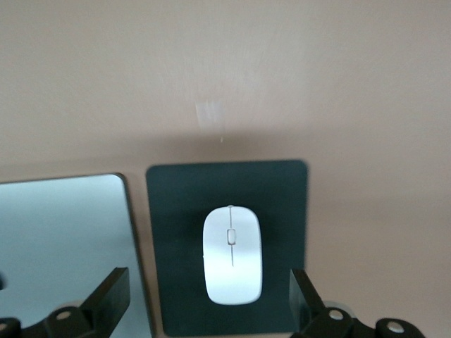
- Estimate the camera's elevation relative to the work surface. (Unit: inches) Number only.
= 10.5
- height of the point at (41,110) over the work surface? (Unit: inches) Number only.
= 0.0
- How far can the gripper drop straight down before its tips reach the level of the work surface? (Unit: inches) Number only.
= 4.7
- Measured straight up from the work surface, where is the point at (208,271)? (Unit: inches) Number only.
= 0.6
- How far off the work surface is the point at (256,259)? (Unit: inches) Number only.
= 0.6
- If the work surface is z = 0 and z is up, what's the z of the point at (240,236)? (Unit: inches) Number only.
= 0.6
